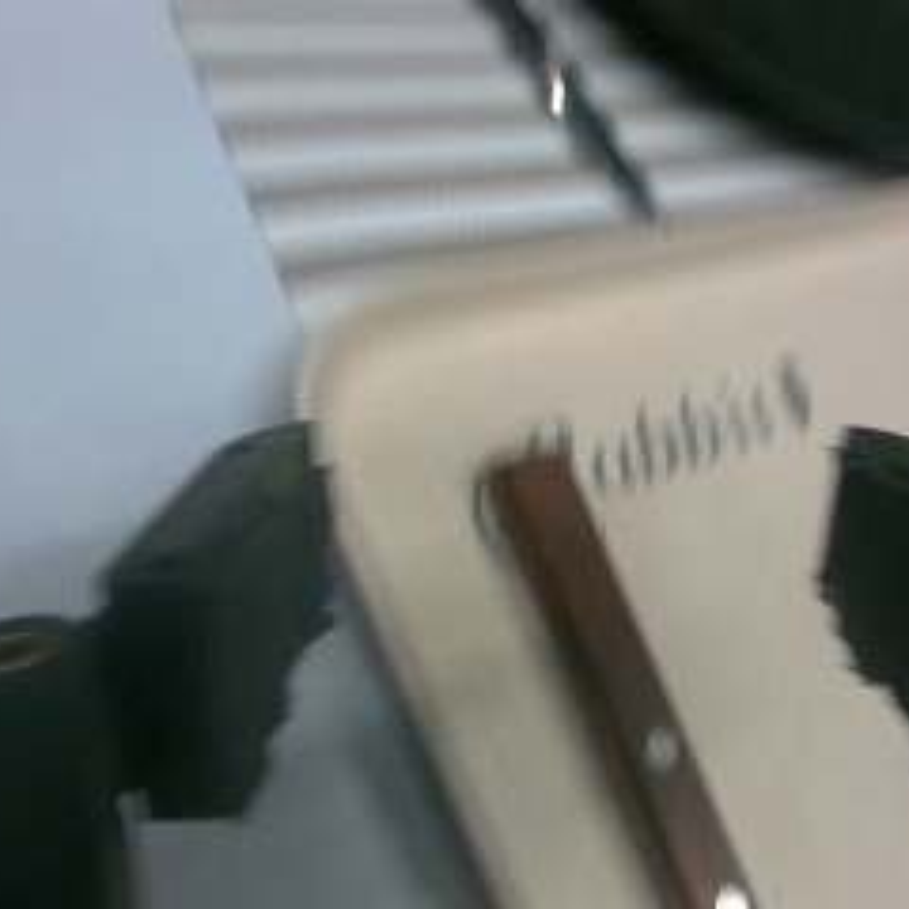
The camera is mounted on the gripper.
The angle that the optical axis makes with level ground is 57°.
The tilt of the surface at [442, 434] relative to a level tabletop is 0°.
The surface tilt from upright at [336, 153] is 90°.
